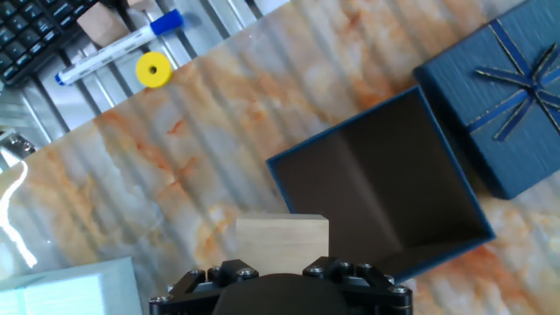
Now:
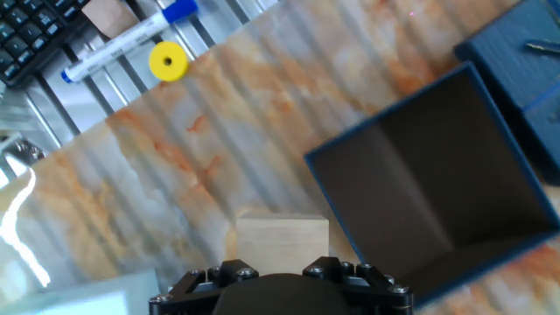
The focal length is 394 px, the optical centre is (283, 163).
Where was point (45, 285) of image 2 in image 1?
[31, 266]
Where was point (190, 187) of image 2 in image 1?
[167, 185]
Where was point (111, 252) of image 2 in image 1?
[92, 241]
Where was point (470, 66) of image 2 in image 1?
[418, 88]
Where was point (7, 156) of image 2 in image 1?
[1, 149]
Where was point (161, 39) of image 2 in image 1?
[148, 49]
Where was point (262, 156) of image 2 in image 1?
[235, 159]
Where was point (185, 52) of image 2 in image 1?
[170, 62]
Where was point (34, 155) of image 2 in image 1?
[26, 149]
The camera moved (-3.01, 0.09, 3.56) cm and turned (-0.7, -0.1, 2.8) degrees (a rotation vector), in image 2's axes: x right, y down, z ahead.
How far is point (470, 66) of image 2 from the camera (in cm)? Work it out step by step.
Match in image 1: (418, 88)
Lens distortion: small
With the camera's turn undone = (418, 88) rotated by (0.7, 0.1, -2.8) degrees = (415, 76)
Disparity in x = 415 - 470 = -55 px
Pixels from centre = 415 - 283 = 132 px
Depth = (focal length · move right - pixels from centre · move ahead) / disparity = (394 · (-3.01) - 132 · 3.56) / (-55) = (-1185.94 - 469.92) / (-55) = -1655.86 / (-55) = 30.1 cm
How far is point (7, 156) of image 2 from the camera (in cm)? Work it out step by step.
Match in image 1: (1, 149)
Lens distortion: small
With the camera's turn undone = (1, 149) rotated by (0.7, 0.1, -2.8) degrees = (1, 158)
Disparity in x = 1 - 7 = -6 px, too small to triangulate
Depth ≈ 38.6 cm
